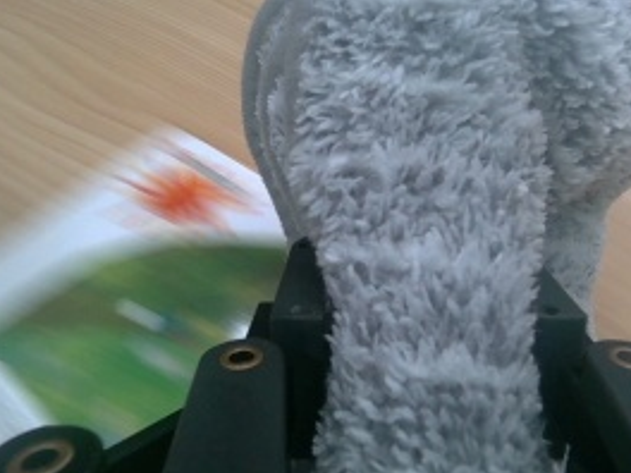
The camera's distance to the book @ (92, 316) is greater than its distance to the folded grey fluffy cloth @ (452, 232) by 0.083 m.
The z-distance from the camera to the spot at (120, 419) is 0.136 m.
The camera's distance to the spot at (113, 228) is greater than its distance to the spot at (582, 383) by 0.111 m.
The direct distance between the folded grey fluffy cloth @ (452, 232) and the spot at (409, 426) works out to 0.027 m.
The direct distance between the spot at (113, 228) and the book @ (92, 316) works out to 0.034 m.
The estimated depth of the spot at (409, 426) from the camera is 0.067 m.
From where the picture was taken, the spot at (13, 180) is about 0.215 m away.
